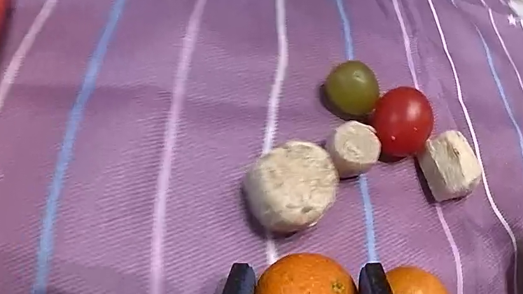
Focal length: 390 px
<question>In the real world, how wide is the green fruit at (353,90)?
A. 2.7 centimeters
B. 3.8 centimeters
C. 7.5 centimeters
D. 5.3 centimeters</question>
<answer>A</answer>
<question>Not the pixel distance, the real one: how far is the red fruit at (403,116) from the green fruit at (353,90)?
A. 4.3 centimeters
B. 1.6 centimeters
C. 7.1 centimeters
D. 2.6 centimeters</question>
<answer>D</answer>
<question>Say the depth of the red fruit at (403,116).
A. 17.5 centimeters
B. 29.6 centimeters</question>
<answer>A</answer>
